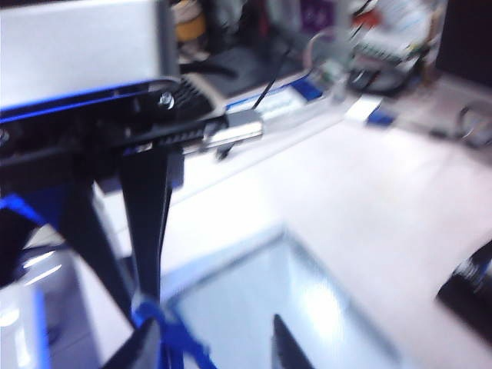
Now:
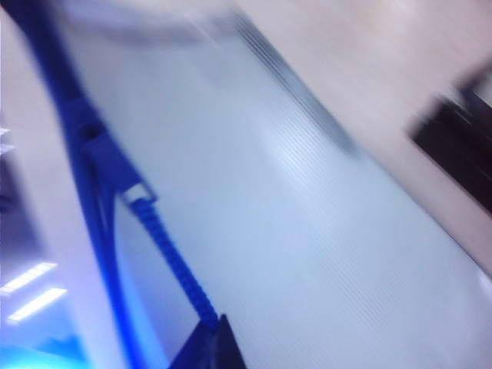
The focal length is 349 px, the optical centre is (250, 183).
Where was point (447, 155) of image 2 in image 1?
[477, 328]
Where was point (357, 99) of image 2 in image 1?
[390, 268]
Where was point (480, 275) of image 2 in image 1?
out of view
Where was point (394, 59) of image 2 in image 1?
[419, 232]
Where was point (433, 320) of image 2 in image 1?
out of view
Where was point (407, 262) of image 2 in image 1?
out of view
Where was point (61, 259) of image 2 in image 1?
out of view
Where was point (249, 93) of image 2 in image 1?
[294, 260]
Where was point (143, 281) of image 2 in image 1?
out of view
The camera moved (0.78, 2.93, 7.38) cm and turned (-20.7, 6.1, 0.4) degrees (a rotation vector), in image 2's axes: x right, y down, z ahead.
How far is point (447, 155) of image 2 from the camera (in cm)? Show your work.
Match in image 1: (477, 328)
Lens distortion: small
Corrected for the turn = (477, 328) rotated by (20.7, -6.1, -0.4) degrees = (414, 189)
Shift in y = 189 − 155 = 34 px
Pixels from centre = 189 − 183 = 6 px
Depth = (focal length × move down − pixels from centre × move ahead) ÷ shift = (349 × 2.93 − 6 × 7.38) ÷ 34 = (1022.57 − 44.28) ÷ 34 = 978.29 ÷ 34 = 28.8 cm
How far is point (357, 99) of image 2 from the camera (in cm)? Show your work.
Match in image 1: (390, 268)
Lens distortion: small
Corrected for the turn = (390, 268) rotated by (20.7, -6.1, -0.4) degrees = (346, 138)
Shift in y = 138 − 99 = 39 px
Pixels from centre = 138 − 183 = -45 px
Depth = (focal length × move down − pixels from centre × move ahead) ÷ shift = (349 × 2.93 − (-45) × 7.38) ÷ 39 = (1022.57 − (-332.1)) ÷ 39 = 1354.67 ÷ 39 = 34.7 cm
